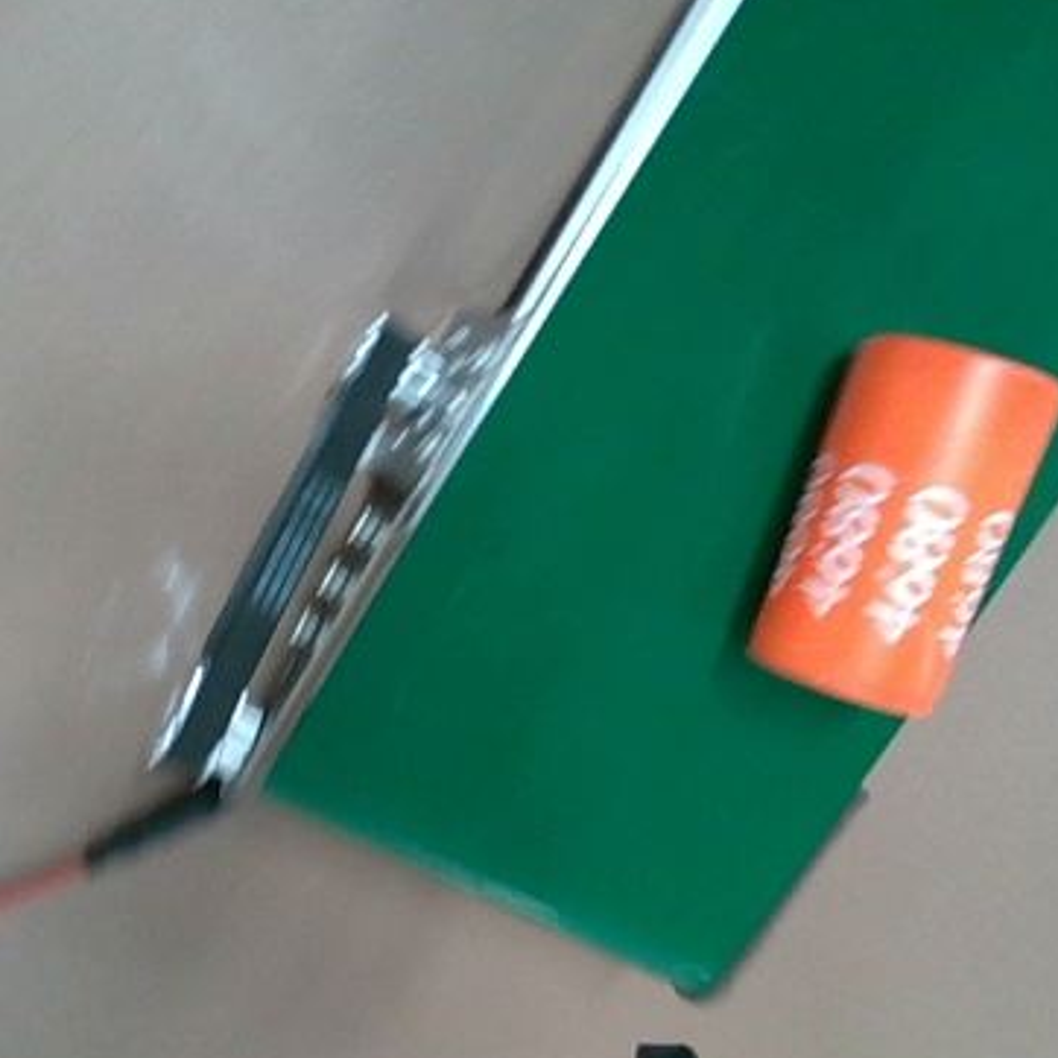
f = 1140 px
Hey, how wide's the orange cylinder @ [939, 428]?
4.8 centimetres
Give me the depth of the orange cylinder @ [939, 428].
25.5 centimetres
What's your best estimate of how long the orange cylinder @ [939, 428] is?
8.5 centimetres
